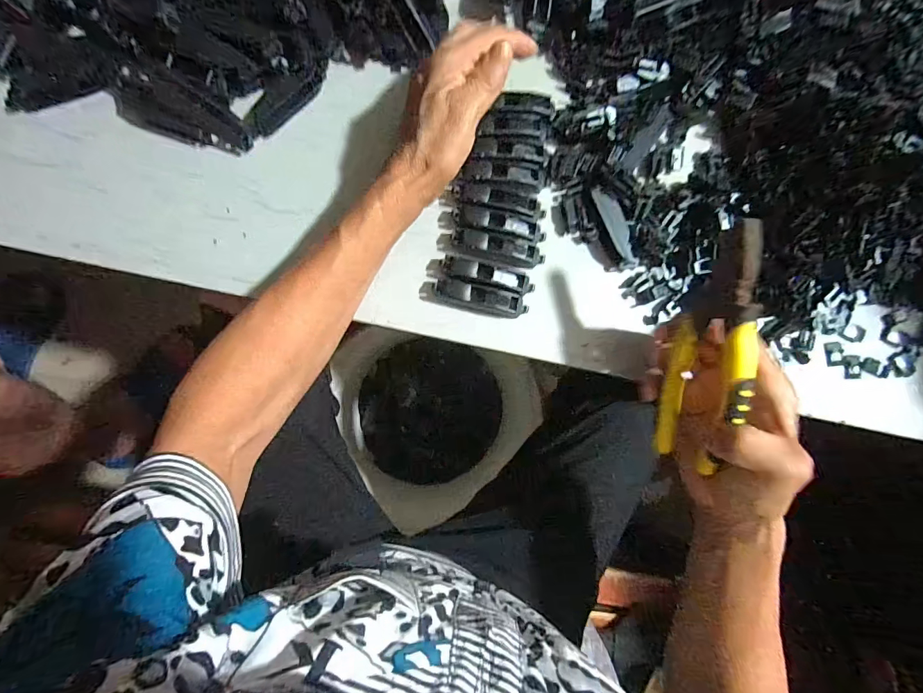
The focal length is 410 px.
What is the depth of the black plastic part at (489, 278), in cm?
32.7
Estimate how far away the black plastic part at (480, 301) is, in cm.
32.6
